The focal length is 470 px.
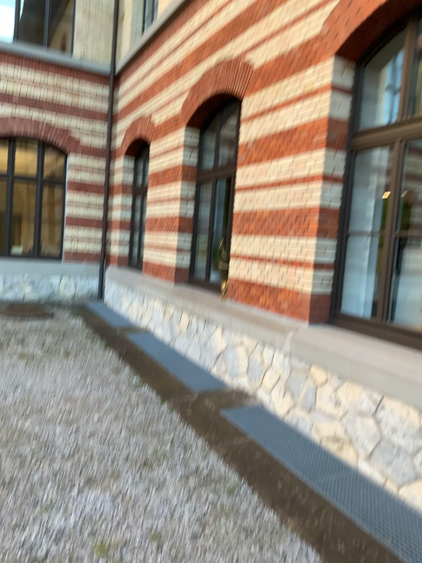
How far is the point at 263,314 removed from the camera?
15.7ft

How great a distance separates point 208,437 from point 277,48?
3.84 m

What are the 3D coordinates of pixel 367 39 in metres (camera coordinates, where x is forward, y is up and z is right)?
(3.96, 2.01, 1.34)

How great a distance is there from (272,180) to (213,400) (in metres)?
2.27

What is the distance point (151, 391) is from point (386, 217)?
2.68 metres

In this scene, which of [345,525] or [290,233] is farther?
[290,233]

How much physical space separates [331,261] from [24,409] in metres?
2.96

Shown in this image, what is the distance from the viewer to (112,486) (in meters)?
2.90

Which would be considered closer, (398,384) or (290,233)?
(398,384)

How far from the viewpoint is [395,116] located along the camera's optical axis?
147 inches

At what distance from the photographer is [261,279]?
16.0ft

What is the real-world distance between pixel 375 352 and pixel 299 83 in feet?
8.78

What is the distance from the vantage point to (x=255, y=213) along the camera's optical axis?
4996mm

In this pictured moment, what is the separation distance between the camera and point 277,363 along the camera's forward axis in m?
4.49

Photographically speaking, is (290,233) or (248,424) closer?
(248,424)

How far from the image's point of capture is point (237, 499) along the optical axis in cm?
288

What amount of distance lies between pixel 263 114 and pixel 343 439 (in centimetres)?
329

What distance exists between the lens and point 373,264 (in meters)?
3.94

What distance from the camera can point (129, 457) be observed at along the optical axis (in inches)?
129

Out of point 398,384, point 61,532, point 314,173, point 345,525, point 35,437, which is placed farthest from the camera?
point 314,173

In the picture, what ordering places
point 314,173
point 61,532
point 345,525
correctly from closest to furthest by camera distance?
1. point 61,532
2. point 345,525
3. point 314,173

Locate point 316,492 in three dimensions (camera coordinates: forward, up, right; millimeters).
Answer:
(2965, -1385, 678)

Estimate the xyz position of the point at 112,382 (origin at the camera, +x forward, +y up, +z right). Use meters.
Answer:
(4.70, -1.09, -0.99)
